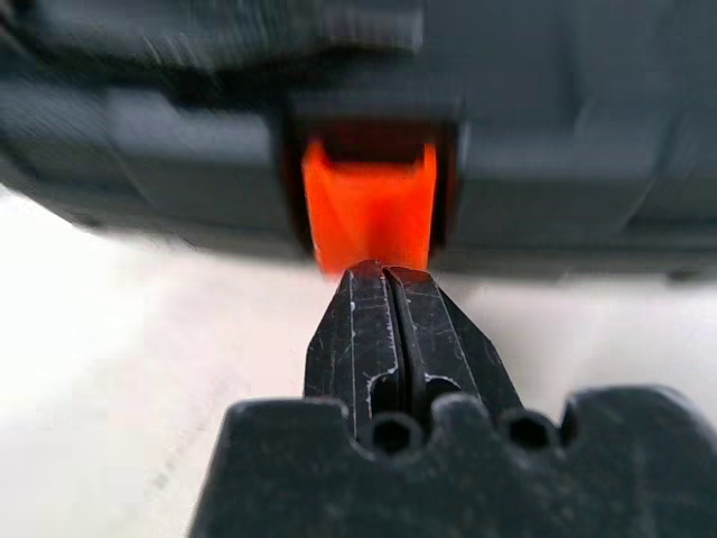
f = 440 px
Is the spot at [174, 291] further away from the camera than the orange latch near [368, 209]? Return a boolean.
true
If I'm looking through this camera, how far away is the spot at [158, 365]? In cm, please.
That's 13.2 cm.
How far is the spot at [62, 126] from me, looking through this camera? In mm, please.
Around 90 mm.
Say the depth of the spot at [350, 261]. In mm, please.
About 113 mm from the camera.
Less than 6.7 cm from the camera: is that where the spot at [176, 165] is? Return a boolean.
false
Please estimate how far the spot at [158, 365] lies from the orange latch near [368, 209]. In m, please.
Close to 0.083 m.
